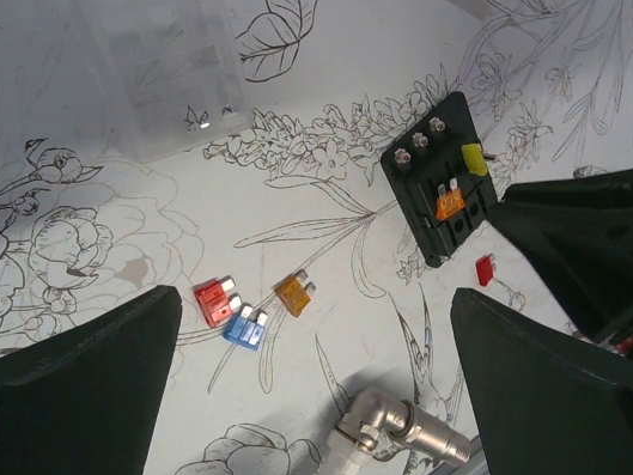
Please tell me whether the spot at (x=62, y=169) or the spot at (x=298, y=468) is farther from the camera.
the spot at (x=298, y=468)
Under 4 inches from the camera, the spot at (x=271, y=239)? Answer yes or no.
no
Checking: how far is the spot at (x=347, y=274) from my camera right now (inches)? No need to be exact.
10 inches
